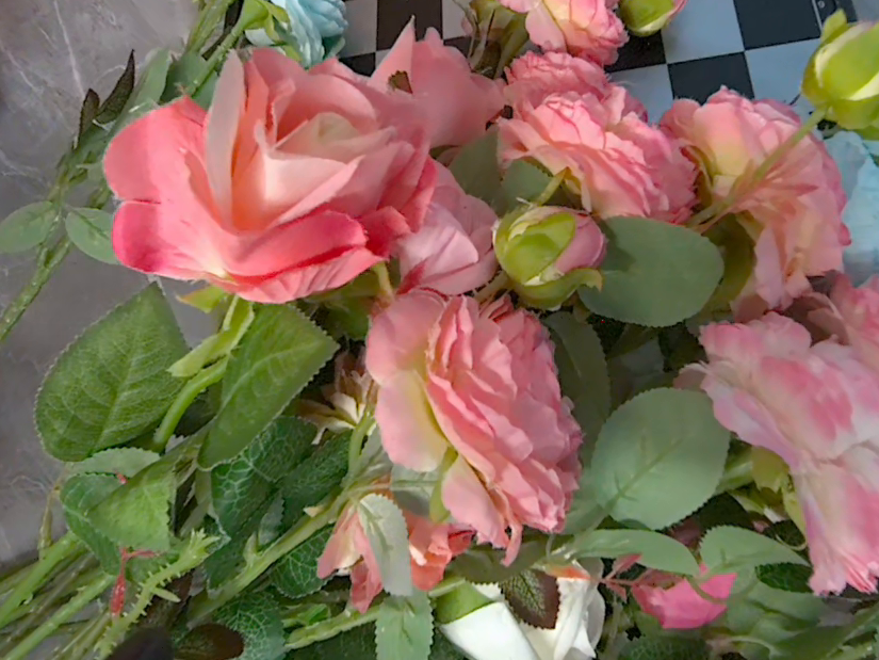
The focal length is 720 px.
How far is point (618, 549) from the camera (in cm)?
22.4
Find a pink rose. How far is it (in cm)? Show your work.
Location: (276, 187)
Opposite edges: (237, 294), (299, 64)
Size in the image = √((299 - 237)² + (294 - 64)²) = 238 px
Actual size ≈ 5.1 cm
Distance = focal length · actual size / size in the image = 720 · 5.1 / 238 = 15.4 cm
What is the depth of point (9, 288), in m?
0.40
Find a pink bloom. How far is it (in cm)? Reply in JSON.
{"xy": [801, 396], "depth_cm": 18.7}
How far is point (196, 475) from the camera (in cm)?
19.9
